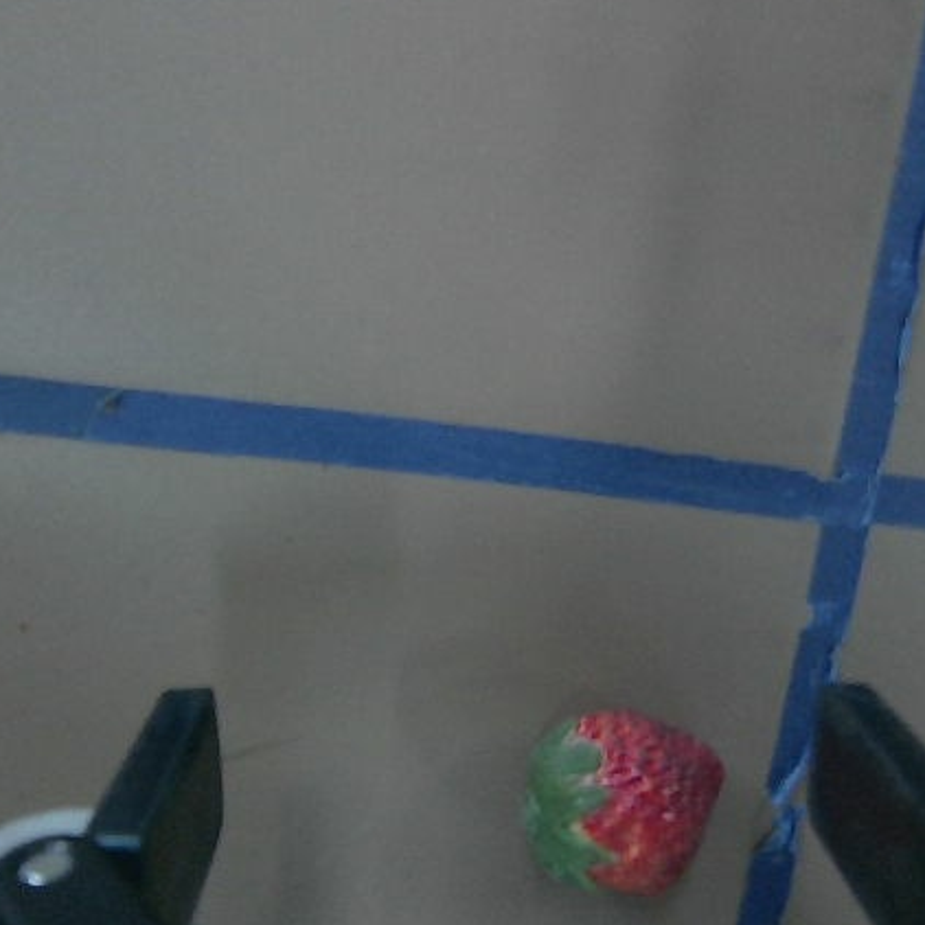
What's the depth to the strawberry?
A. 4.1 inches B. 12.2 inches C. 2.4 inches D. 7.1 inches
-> D.
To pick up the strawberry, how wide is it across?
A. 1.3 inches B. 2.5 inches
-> A.
